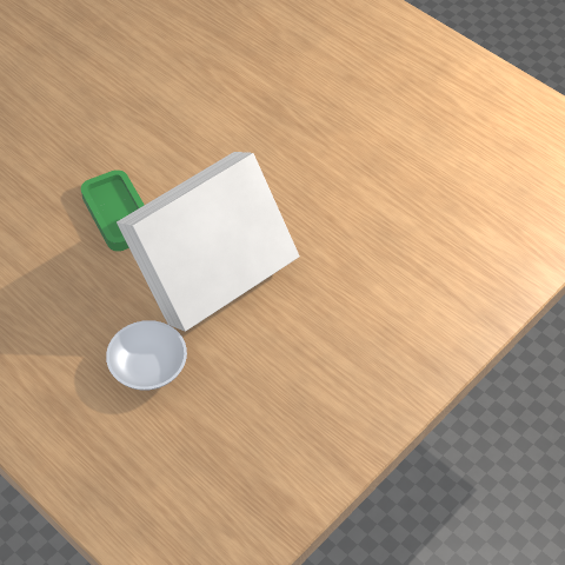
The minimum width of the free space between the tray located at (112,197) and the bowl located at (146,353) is 0.112 metres.
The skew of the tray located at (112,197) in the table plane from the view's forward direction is 28 deg.
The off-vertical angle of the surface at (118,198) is 90 deg.
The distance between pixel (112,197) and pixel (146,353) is 0.213 metres.
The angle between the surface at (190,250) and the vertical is 39 deg.
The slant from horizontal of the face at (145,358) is 0 deg.
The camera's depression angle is 55 deg.
